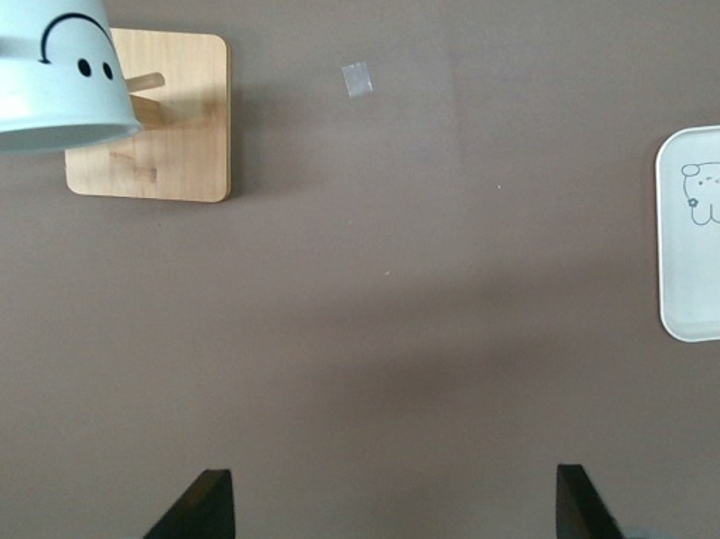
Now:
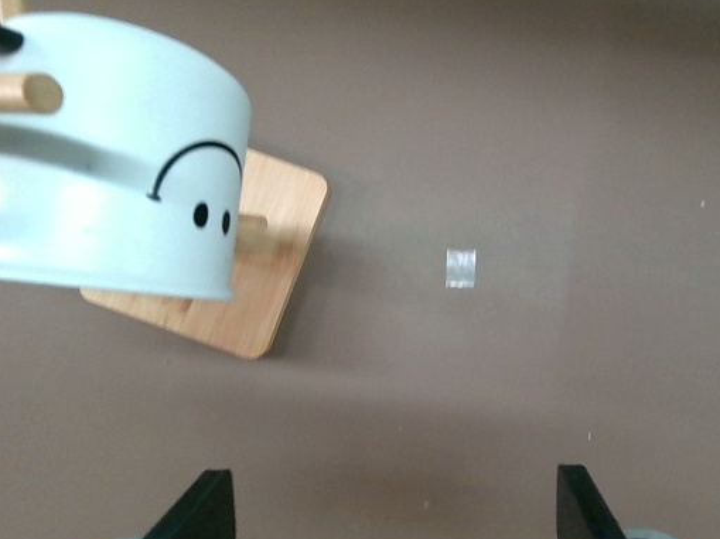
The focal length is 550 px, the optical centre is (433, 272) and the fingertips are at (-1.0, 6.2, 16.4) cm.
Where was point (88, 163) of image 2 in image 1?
out of view
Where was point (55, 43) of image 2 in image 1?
out of view
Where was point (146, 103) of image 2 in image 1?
out of view
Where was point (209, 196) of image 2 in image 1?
[85, 53]
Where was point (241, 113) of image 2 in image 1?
out of view
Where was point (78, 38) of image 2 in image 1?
out of view
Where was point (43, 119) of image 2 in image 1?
out of view
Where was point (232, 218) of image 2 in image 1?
[113, 67]
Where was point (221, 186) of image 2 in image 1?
[91, 44]
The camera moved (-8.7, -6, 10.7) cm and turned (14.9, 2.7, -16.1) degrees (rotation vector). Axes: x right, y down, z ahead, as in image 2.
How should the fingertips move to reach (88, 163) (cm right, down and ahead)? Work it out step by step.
Same point in image 1: out of view, so can't triangulate
Depth by eye ≈ 16.8 cm
Right of the camera ≈ -10.7 cm
Down from the camera ≈ -3.4 cm
From the fingertips = (right, down, depth) − fingertips = (-10.7, -3.4, 16.8) − (-1.0, 6.2, 16.4) = (-9.7, -9.6, 0.4) cm
Between the fingers? no
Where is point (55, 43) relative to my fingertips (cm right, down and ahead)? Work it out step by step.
Same point in image 1: out of view, so can't triangulate
Depth by eye ≈ 16.8 cm
Right of the camera ≈ -11.7 cm
Down from the camera ≈ -7.1 cm
From the fingertips = (right, down, depth) − fingertips = (-11.7, -7.1, 16.8) − (-1.0, 6.2, 16.4) = (-10.7, -13.3, 0.4) cm
Between the fingers? no
